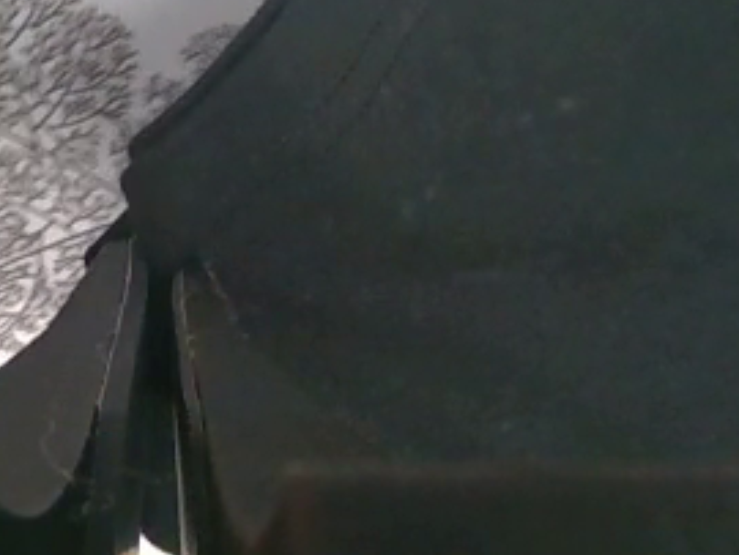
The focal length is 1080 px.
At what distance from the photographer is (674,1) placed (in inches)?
6.80

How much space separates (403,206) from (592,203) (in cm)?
3.0

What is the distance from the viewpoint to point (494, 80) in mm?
170

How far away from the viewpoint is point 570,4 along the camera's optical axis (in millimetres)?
169

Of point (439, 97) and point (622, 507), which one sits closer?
point (622, 507)

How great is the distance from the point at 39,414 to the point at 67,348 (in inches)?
0.66

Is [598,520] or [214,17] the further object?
[214,17]

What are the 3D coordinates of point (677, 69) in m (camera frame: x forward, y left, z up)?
(0.176, -0.047, 0.033)

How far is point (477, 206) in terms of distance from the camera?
0.18 m

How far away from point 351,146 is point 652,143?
4.8 cm

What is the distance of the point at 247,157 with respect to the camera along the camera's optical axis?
0.17 m

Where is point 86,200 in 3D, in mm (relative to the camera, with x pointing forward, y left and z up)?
(189, 51, 14)

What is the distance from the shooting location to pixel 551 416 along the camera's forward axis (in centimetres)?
19.5

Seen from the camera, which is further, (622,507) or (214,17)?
(214,17)

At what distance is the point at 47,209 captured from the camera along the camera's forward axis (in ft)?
0.62

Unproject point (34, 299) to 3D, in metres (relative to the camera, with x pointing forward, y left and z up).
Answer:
(0.196, 0.063, -0.005)

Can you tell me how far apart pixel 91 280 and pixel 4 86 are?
0.07m

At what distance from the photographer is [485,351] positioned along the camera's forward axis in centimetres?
18.7

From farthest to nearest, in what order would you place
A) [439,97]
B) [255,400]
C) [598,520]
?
[439,97], [255,400], [598,520]

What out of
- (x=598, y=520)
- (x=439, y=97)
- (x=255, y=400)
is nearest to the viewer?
(x=598, y=520)

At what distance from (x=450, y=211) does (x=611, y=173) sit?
0.03 metres

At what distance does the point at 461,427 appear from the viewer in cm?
19.3

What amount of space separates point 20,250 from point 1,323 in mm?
16
